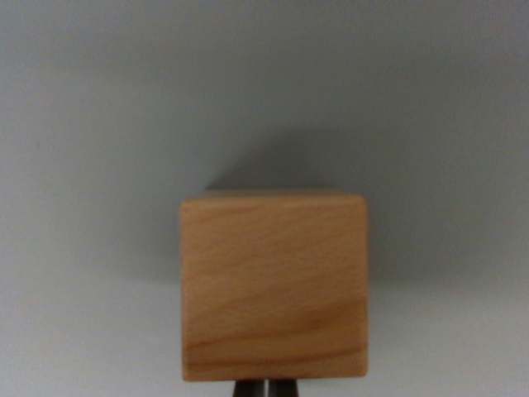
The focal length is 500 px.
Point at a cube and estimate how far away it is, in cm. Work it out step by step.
Location: (274, 286)
Edge pixels: (181, 286), (367, 286)
Apparent size = 367 - 181 = 186 px
Physical size ~ 4.3 cm
Depth = focal length * physical size / apparent size = 500 * 4.3 / 186 = 11.6 cm
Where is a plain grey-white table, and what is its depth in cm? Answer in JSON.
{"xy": [99, 98], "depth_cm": 15.5}
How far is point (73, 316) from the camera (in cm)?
16.0
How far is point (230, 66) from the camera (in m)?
0.155
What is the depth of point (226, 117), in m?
0.156
